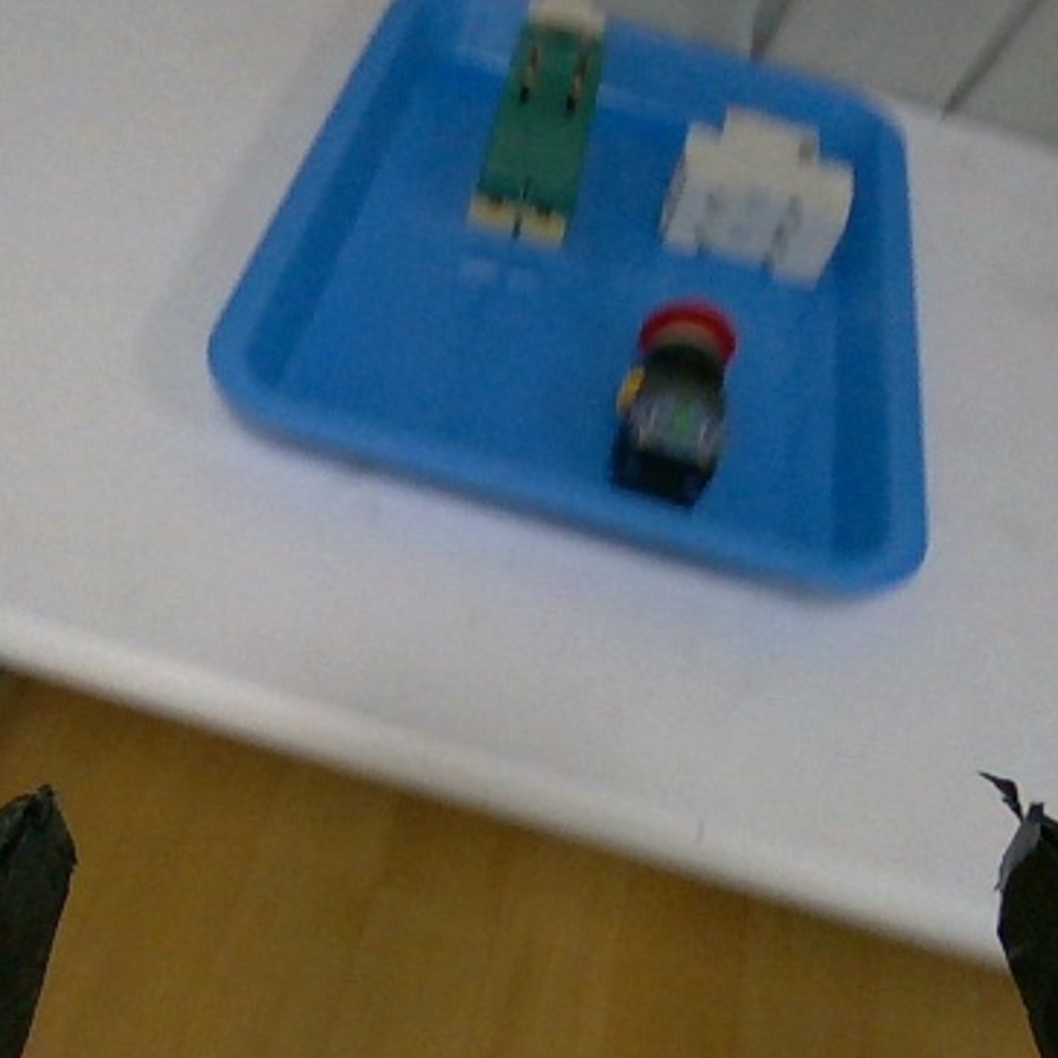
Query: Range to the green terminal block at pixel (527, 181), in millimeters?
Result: 494 millimeters
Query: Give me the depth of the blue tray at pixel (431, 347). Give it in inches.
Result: 18.3 inches
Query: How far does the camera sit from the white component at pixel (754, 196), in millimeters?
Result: 506 millimeters
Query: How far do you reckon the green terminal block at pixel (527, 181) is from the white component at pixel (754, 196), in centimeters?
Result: 10.1 centimeters
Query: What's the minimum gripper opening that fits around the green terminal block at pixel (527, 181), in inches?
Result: 1.6 inches
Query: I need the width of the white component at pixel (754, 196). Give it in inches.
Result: 3.0 inches
